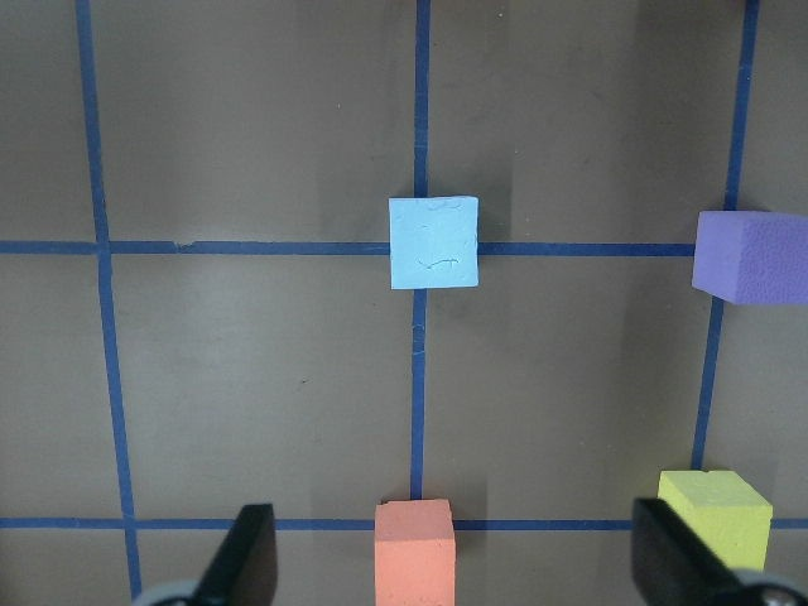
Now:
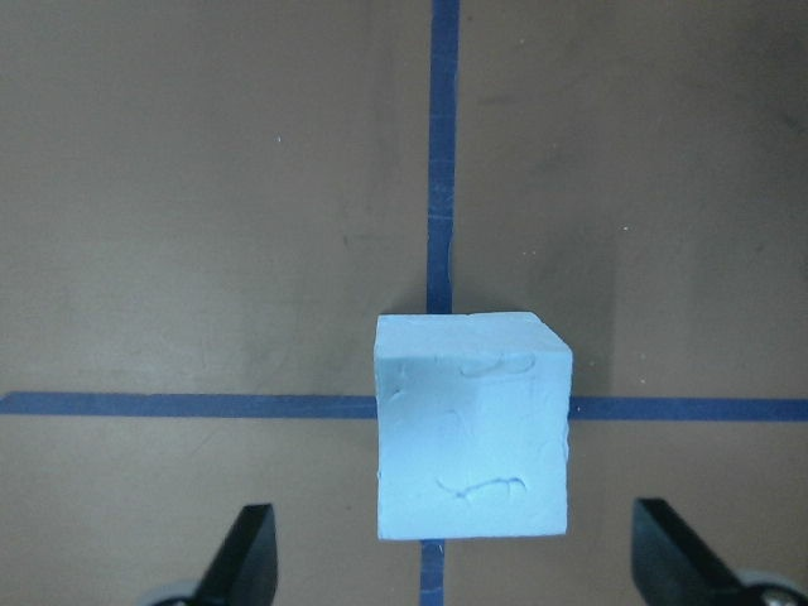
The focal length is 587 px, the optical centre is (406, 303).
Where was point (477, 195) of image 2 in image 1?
[440, 134]
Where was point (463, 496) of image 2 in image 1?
[430, 268]
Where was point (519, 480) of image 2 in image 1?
[455, 260]
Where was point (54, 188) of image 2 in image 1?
[224, 131]
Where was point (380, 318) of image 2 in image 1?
[390, 200]
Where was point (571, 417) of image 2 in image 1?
[491, 253]
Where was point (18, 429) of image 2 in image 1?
[198, 262]
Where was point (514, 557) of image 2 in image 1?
[462, 333]
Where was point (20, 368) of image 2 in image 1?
[201, 227]
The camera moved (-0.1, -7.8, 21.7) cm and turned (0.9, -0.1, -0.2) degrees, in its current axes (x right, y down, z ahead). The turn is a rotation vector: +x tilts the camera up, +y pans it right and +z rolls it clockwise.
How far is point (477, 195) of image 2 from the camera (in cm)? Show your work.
In image 1: (440, 134)
Lens distortion: small
Corrected for the turn = (440, 134) rotated by (-0.9, 0.1, 0.2) degrees = (441, 144)
Disparity in y = 144 − 195 = -51 px
Pixels from centre = 144 − 303 = -159 px
Depth = (focal length × move down − pixels from centre × move ahead) ÷ disparity = (587 × (-7.8) − (-159) × 21.7) ÷ (-51) = (-4578.6 − (-3450.3)) ÷ (-51) = -1128.3 ÷ (-51) = 22.1 cm
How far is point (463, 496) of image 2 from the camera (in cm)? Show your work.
In image 1: (430, 268)
Lens distortion: small
Corrected for the turn = (430, 268) rotated by (-0.9, 0.1, 0.2) degrees = (431, 277)
Disparity in y = 277 − 496 = -219 px
Pixels from centre = 277 − 303 = -26 px
Depth = (focal length × move down − pixels from centre × move ahead) ÷ disparity = (587 × (-7.8) − (-26) × 21.7) ÷ (-219) = (-4578.6 − (-564.2)) ÷ (-219) = -4014.4 ÷ (-219) = 18.3 cm
